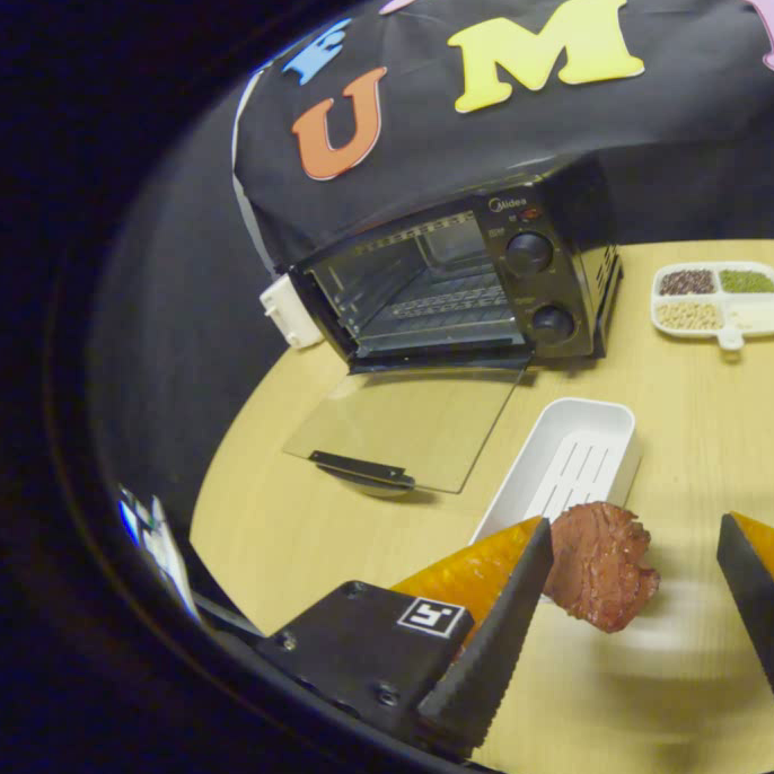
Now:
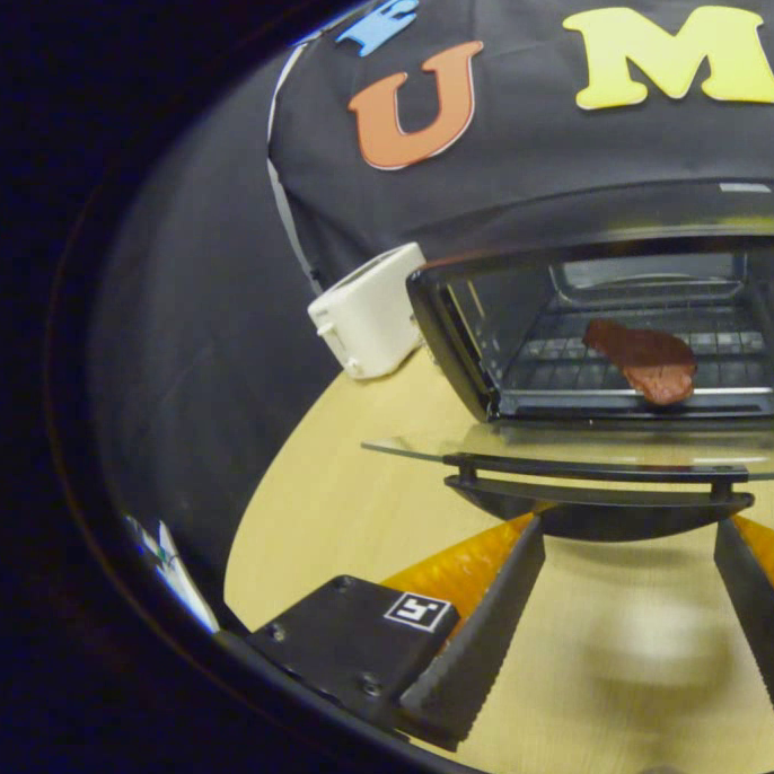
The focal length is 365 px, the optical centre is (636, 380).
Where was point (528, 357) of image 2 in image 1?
[390, 316]
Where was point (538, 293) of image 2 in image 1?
[401, 268]
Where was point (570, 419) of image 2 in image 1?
[394, 358]
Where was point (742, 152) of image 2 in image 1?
[598, 127]
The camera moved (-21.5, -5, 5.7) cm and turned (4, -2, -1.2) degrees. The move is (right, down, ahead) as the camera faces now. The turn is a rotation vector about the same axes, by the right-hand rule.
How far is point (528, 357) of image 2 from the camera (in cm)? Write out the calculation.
Same point in image 1: (390, 316)
Lens distortion: too large to triangulate
Estimated depth ~ 36.4 cm
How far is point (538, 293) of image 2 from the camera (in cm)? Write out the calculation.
Same point in image 1: (401, 268)
Lens distortion: too large to triangulate
Estimated depth ~ 40.3 cm
